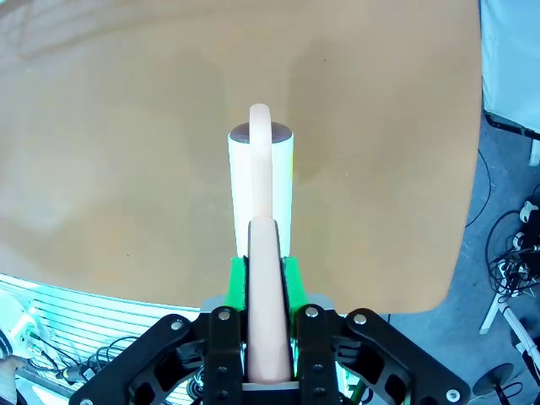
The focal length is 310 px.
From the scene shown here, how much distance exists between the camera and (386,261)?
0.38 meters

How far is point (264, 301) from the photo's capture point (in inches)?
4.88

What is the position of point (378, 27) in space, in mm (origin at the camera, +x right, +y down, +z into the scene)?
(121, -202, 285)

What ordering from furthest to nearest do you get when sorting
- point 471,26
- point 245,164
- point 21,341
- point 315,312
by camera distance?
point 21,341
point 471,26
point 245,164
point 315,312

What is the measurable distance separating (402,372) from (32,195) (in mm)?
552

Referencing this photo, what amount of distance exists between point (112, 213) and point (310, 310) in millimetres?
371

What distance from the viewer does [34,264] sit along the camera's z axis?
17.97 inches

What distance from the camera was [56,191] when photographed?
396 mm

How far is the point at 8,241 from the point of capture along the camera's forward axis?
0.45m

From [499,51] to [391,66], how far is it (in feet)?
2.39

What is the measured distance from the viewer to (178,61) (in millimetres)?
319

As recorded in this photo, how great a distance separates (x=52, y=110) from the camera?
352 mm

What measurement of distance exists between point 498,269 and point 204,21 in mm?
1575

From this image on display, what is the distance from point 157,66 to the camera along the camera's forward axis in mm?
322

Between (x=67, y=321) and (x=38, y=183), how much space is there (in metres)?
0.42

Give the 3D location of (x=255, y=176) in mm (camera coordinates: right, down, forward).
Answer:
(-9, -18, 179)

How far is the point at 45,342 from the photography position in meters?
0.63

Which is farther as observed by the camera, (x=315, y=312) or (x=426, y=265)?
(x=426, y=265)

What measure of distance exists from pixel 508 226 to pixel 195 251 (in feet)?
4.57

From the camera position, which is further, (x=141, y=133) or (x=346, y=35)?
(x=141, y=133)

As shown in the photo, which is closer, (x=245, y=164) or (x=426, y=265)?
(x=245, y=164)

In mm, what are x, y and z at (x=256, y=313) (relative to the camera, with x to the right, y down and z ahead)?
(-6, 43, 119)

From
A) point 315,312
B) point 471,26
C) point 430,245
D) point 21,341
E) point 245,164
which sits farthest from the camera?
point 21,341
